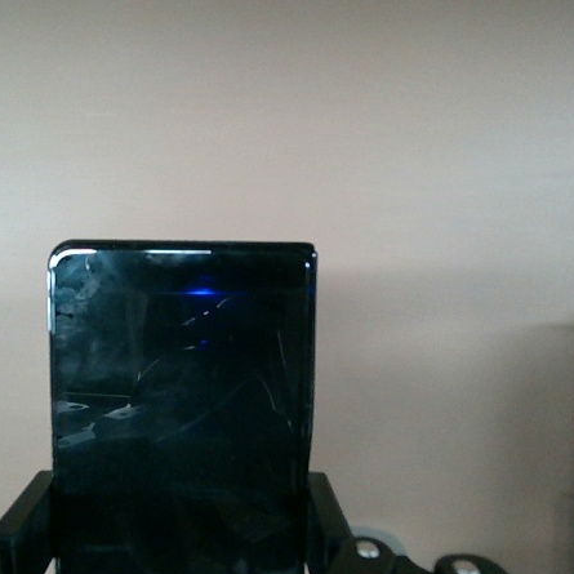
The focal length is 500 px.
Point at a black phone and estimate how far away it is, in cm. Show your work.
Position in the image: (182, 341)
Edges: (52, 429), (310, 432)
Size in the image = √((310 − 52)² + (432 − 429)²) = 258 px
True size ≈ 7.5 cm
Distance from the camera = focal length × true size ÷ size in the image = 500 × 7.5 ÷ 258 = 14.5 cm
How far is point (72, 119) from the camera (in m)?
0.29
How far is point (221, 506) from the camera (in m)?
0.15
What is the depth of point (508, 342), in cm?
32.9
